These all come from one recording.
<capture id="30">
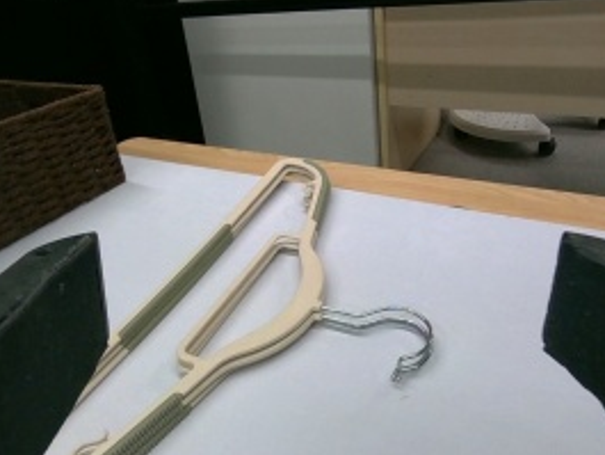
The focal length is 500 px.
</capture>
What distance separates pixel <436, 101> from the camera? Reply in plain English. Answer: In camera coordinates, pixel <436, 101> has a depth of 1523 millimetres.
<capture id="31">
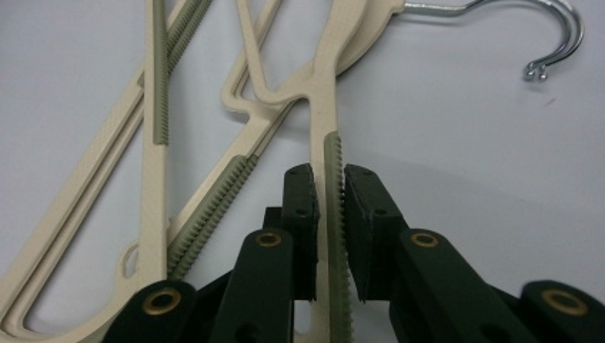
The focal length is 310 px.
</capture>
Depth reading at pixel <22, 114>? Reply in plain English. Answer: Measured from the camera, pixel <22, 114> is 187 millimetres away.
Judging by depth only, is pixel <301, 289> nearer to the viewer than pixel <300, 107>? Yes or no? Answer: yes
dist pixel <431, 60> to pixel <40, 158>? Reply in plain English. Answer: The distance separating pixel <431, 60> and pixel <40, 158> is roughly 212 millimetres.
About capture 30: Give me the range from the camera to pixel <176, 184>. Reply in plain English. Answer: The distance between the camera and pixel <176, 184> comes out to 582 millimetres.
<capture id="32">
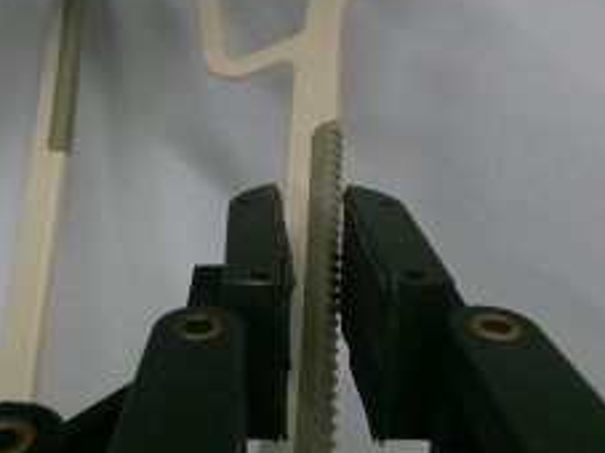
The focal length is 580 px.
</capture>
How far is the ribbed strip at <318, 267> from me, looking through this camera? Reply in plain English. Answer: By my estimate, the ribbed strip at <318, 267> is 94 millimetres from the camera.
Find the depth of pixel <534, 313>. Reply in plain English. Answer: Measured from the camera, pixel <534, 313> is 159 millimetres away.
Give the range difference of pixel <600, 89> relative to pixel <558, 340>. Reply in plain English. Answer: Compared with pixel <558, 340>, pixel <600, 89> is farther from the lens by 37 millimetres.
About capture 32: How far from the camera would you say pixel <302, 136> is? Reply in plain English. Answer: Pixel <302, 136> is at a depth of 105 millimetres.
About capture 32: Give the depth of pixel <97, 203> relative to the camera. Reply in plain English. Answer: Along the camera's viewing axis, pixel <97, 203> is 169 millimetres out.
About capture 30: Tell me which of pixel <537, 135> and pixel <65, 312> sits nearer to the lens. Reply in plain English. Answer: In the comparison between pixel <537, 135> and pixel <65, 312>, the closer to the camera is pixel <65, 312>.
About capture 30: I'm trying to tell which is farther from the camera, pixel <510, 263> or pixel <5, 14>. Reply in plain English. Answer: Given pixel <510, 263> and pixel <5, 14>, the farther one from the lens is pixel <5, 14>.
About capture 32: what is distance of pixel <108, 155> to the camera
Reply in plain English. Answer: By my estimate, pixel <108, 155> is 177 millimetres from the camera.
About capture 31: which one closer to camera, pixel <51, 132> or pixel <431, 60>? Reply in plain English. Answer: Looking at pixel <51, 132> and pixel <431, 60>, the camera sits closer to pixel <431, 60>.
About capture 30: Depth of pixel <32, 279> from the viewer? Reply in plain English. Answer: The depth of pixel <32, 279> is 75 millimetres.
